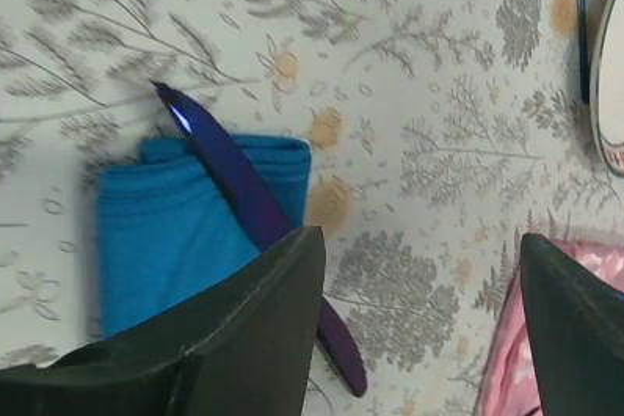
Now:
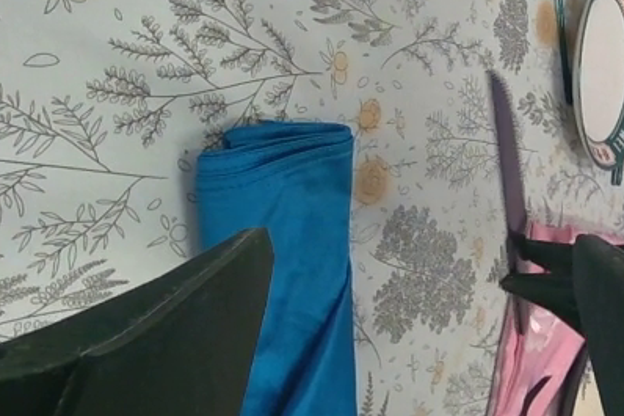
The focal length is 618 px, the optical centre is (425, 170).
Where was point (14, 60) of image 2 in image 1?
out of view
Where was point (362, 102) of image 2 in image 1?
[317, 114]
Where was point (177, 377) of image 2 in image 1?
on the gripper
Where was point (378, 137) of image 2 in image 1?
[337, 154]
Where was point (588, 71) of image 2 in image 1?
[611, 64]
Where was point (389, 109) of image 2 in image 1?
[353, 119]
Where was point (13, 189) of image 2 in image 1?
out of view
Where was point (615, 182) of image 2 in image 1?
out of view
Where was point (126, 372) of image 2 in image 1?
on the gripper
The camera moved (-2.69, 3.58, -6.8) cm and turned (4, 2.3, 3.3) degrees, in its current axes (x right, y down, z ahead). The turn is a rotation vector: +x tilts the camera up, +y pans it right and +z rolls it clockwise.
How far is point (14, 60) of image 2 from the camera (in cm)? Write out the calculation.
Same point in image 1: out of view, so can't triangulate
Depth by eye ≈ 20.9 cm
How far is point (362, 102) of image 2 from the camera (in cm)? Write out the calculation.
Same point in image 1: (317, 114)
Lens distortion: small
With the camera's turn undone = (317, 114) rotated by (-4, -2.3, -3.3) degrees = (290, 164)
Parallax in x = 290 - 362 = -72 px
Pixels from centre = 290 - 425 = -135 px
Depth = (focal length × move right - pixels from centre × move ahead) / parallax = (618 × (-2.69) - (-135) × (-6.8)) / (-72) = (-1662.42 - 918) / (-72) = -2580.42 / (-72) = 35.8 cm
